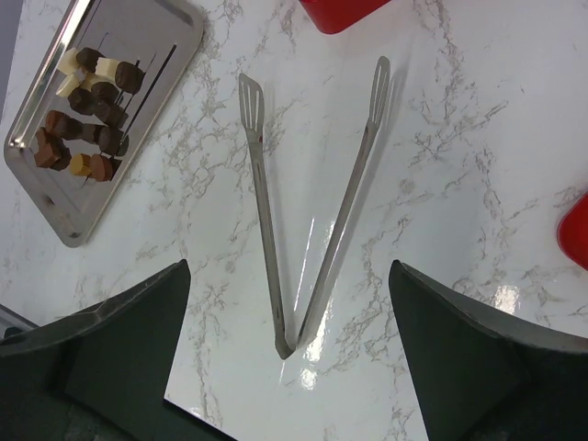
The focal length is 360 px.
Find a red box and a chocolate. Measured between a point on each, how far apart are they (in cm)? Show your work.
Red box: at (333, 16), depth ≈ 32.7 cm
Chocolate: at (130, 75), depth ≈ 45.4 cm
Difference in the image plane ≈ 24.5 cm
Depth difference = 45.4 − 32.7 = 12.7 cm
Distance = √(difference in the image plane² + depth difference²) = √(24.5² + 12.7²) = 27.6 cm
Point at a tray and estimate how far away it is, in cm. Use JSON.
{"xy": [156, 34], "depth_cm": 44.9}
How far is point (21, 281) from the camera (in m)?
0.540
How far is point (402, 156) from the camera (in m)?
0.310
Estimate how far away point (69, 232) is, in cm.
48.8
